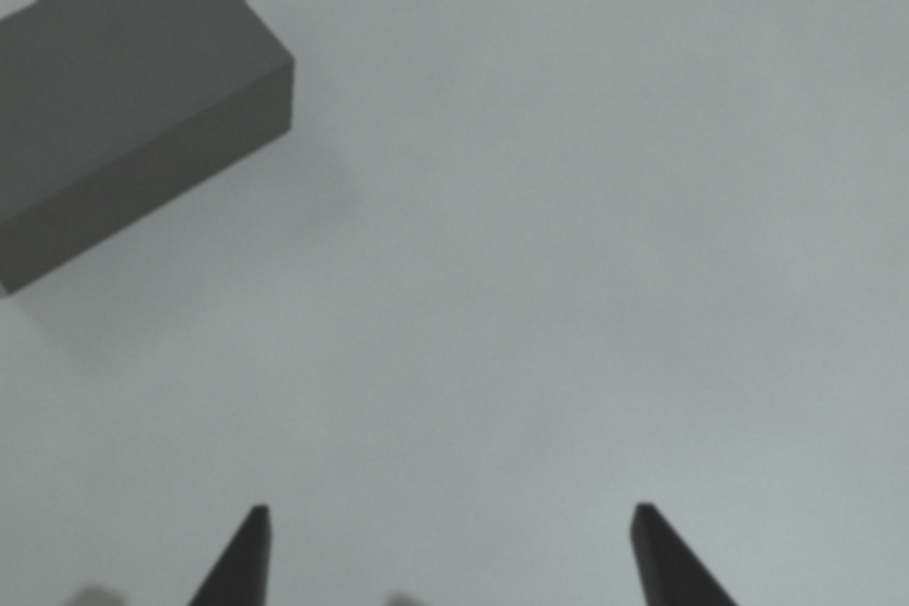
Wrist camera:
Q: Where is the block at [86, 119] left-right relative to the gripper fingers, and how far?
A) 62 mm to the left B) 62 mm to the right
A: A
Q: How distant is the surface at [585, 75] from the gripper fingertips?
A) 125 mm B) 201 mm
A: A
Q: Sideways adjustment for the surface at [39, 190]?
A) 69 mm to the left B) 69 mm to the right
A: A
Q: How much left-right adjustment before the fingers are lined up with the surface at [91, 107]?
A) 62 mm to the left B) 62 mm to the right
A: A
